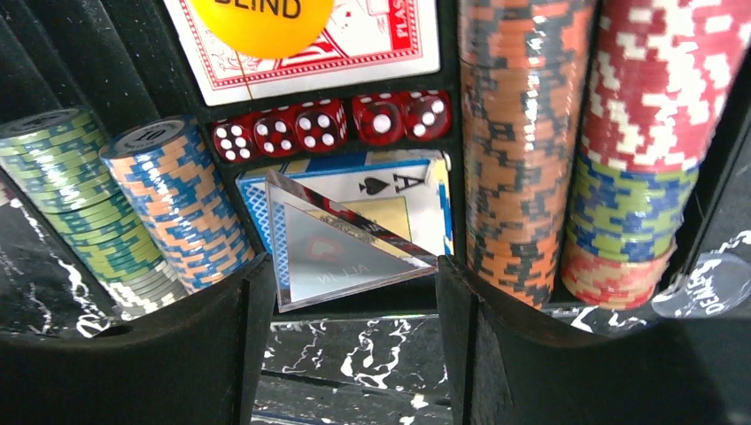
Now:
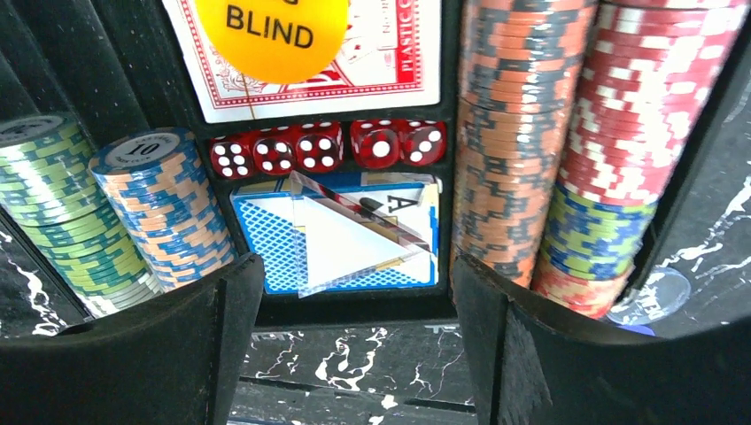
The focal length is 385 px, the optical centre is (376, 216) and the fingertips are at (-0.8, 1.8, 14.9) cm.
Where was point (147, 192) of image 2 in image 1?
[150, 175]
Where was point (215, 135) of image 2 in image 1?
[217, 118]
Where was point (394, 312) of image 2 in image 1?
[416, 304]
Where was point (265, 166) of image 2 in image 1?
[266, 147]
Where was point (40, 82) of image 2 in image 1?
[60, 77]
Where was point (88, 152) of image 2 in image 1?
[100, 141]
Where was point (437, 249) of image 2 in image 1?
[450, 232]
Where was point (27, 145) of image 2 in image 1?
[42, 133]
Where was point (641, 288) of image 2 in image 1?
[689, 274]
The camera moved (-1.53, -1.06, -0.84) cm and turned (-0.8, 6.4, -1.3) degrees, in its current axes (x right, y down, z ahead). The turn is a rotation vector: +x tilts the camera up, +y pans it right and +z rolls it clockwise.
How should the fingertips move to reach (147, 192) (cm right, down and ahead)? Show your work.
Match in image 1: (150, 175)
Lens distortion: small
With the camera's turn undone = (150, 175) rotated by (0.8, -6.4, 1.3) degrees = (89, 160)
Parallax in x = 89 - 147 = -58 px
Pixels from centre = 89 - 376 = -287 px
Depth = (focal length * move right - pixels from centre * move ahead) / parallax = (385 * (-1.53) - (-287) * (-0.84)) / (-58) = (-589.05 - 241.08) / (-58) = -830.13 / (-58) = 14.3 cm
Right of the camera = (x - centre x) * depth / focal length = (147 - 376) * 14.3 / 385 = -8.5 cm
Down from the camera = (y - centre y) * depth / focal length = (192 - 216) * 14.3 / 385 = -0.9 cm
Offset = (right, down, depth) - fingertips = (-8.5, -0.9, 14.3) - (-0.8, 1.8, 14.9) = (-7.7, -2.7, -0.6) cm
Between the fingers? no
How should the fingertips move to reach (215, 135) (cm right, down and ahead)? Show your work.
Match in image 1: (217, 118)
Lens distortion: small
With the camera's turn undone = (217, 118) rotated by (0.8, -6.4, 1.3) degrees = (166, 102)
Parallax in x = 166 - 215 = -49 px
Pixels from centre = 166 - 376 = -210 px
Depth = (focal length * move right - pixels from centre * move ahead) / parallax = (385 * (-1.53) - (-210) * (-0.84)) / (-49) = (-589.05 - 176.4) / (-49) = -765.45 / (-49) = 15.6 cm
Right of the camera = (x - centre x) * depth / focal length = (215 - 376) * 15.6 / 385 = -6.5 cm
Down from the camera = (y - centre y) * depth / focal length = (135 - 216) * 15.6 / 385 = -3.3 cm
Offset = (right, down, depth) - fingertips = (-6.5, -3.3, 15.6) - (-0.8, 1.8, 14.9) = (-5.7, -5.1, 0.7) cm
Between the fingers? no
